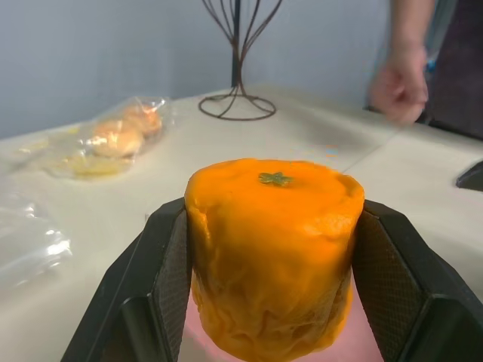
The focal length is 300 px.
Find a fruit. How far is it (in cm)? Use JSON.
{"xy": [273, 263], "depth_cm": 7.0}
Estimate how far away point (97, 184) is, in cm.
34.1
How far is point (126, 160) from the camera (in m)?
0.384
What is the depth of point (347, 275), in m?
0.084
